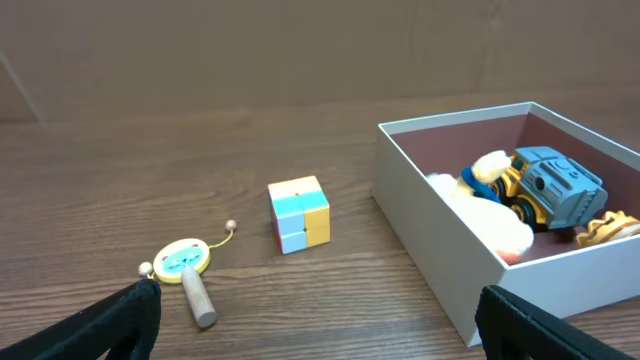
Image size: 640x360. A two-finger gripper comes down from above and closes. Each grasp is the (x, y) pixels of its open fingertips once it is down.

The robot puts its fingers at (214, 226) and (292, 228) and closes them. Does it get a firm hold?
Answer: No

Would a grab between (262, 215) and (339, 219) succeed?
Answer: Yes

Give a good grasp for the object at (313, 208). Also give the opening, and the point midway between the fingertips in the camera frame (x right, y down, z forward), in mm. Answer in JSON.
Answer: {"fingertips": [[263, 226], [333, 210]], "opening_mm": 71, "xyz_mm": [-23, 38, 323]}

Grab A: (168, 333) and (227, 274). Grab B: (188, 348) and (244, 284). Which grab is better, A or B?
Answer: A

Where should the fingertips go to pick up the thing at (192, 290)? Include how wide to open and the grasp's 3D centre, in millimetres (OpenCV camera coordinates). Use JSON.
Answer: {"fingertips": [[165, 312], [222, 269]], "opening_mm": 56, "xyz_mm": [-109, 94, 278]}

